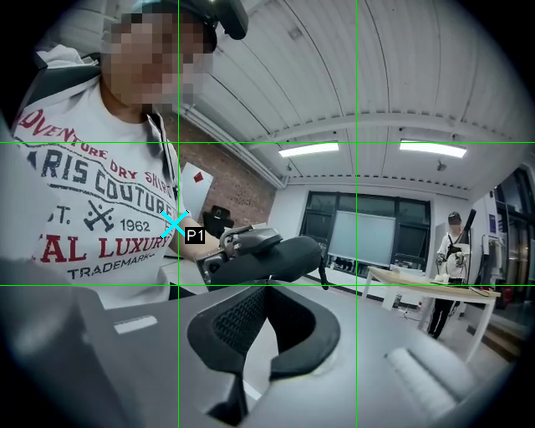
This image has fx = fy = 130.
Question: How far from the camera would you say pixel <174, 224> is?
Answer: Approx. 24.5 centimetres

